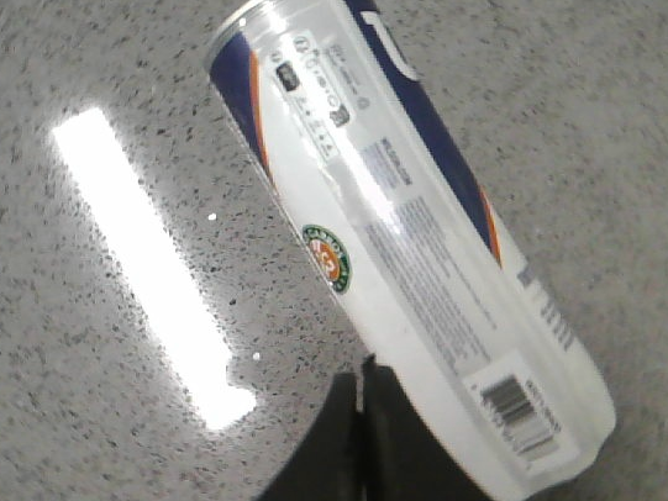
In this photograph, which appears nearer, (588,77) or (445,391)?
(445,391)

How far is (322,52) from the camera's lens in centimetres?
18.0

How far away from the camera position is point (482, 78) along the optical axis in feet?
0.97

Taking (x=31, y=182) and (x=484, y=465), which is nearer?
(x=484, y=465)

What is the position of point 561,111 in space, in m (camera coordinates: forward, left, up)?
(0.297, -0.112, 0.068)

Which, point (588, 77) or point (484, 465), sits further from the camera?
point (588, 77)

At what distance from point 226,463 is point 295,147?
0.16 m

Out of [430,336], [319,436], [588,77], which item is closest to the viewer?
[319,436]

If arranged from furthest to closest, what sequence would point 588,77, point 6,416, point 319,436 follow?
1. point 588,77
2. point 6,416
3. point 319,436

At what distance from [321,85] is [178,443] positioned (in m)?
0.18

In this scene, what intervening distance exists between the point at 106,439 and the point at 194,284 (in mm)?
77

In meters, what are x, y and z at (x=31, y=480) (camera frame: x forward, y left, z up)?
(0.270, 0.131, -0.100)

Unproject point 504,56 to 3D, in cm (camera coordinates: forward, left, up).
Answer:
(29.8, -8.4, 9.6)

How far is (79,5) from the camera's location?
0.945 feet

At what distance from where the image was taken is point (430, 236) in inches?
7.21

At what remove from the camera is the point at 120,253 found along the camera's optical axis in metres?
0.28

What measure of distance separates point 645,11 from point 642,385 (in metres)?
0.19

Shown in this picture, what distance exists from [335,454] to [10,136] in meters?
0.26

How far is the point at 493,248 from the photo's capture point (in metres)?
0.19

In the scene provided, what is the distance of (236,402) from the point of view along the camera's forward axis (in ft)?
0.91

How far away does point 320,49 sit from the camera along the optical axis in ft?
0.59

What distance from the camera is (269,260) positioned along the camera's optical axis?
28.3cm

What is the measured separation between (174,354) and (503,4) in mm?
231
